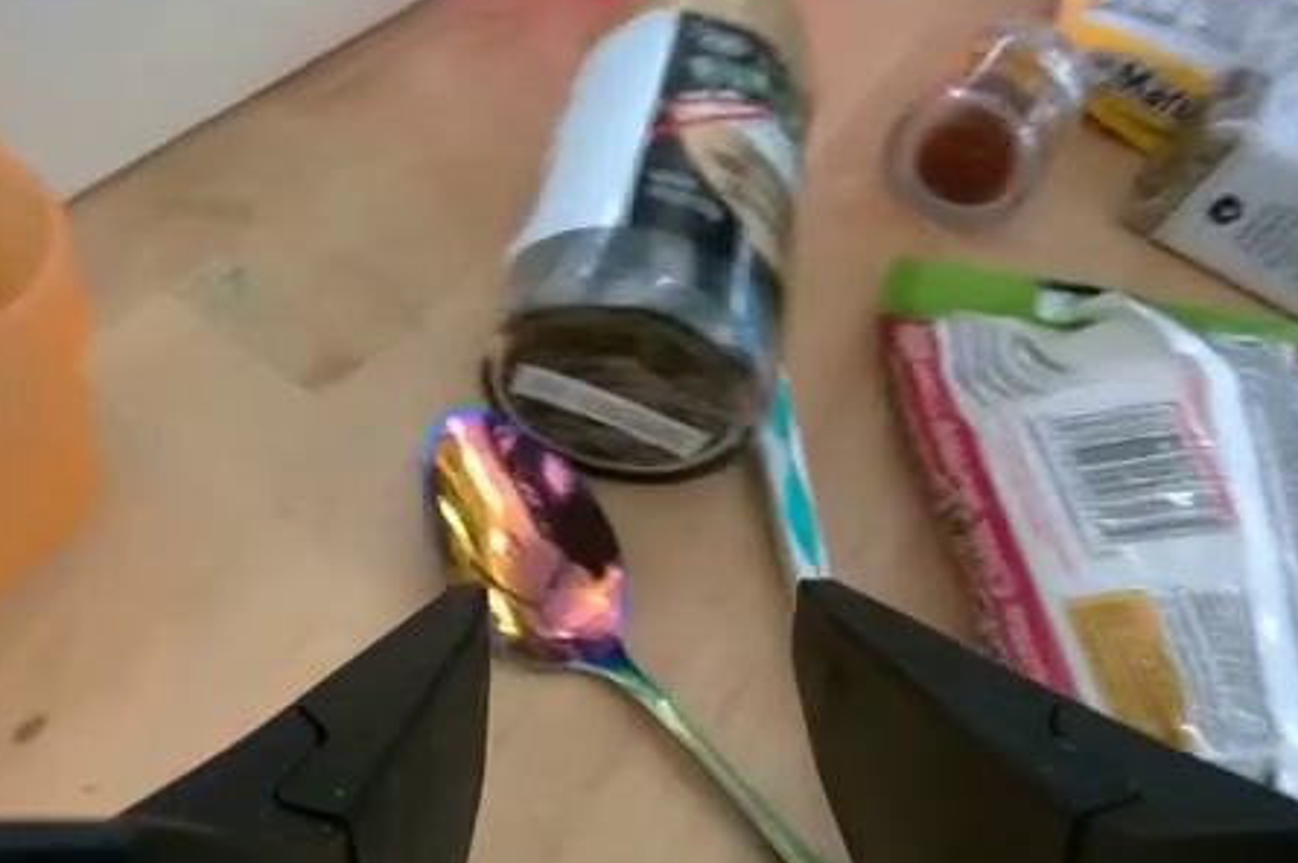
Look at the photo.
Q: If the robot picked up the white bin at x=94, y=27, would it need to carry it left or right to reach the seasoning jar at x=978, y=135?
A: Right
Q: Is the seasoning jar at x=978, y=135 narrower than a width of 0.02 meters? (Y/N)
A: N
